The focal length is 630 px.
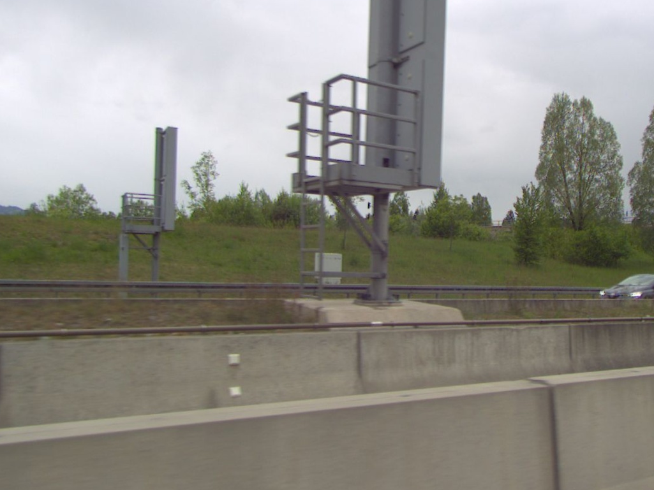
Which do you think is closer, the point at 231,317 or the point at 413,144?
the point at 231,317

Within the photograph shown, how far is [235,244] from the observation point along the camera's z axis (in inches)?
1286

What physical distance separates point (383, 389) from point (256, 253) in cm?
2391

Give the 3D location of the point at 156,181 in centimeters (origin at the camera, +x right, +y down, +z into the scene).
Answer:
(-554, -198, 2151)

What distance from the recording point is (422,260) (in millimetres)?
37452

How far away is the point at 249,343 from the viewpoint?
256 inches

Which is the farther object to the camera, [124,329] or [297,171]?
[297,171]

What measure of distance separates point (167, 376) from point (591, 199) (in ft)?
164

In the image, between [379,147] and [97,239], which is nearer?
[379,147]

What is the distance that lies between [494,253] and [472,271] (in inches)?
428

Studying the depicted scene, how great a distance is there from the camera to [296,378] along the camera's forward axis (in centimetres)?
669

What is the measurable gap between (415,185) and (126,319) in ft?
11.9

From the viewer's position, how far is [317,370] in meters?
6.83

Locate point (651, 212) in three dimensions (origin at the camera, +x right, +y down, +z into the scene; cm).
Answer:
(2771, -275, 5133)

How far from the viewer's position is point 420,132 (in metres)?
7.84

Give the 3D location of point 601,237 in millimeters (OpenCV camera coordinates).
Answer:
(21334, -617, 46917)

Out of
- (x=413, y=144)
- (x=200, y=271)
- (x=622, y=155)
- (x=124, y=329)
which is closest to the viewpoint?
(x=124, y=329)

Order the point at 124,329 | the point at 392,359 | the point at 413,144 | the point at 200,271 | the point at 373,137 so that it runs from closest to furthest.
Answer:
the point at 124,329 → the point at 392,359 → the point at 413,144 → the point at 373,137 → the point at 200,271

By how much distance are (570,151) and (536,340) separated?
4776 centimetres

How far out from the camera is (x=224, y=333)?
22.4 feet

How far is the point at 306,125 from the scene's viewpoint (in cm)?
813

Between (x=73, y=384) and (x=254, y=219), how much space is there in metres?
40.1

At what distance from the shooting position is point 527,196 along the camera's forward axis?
139 feet
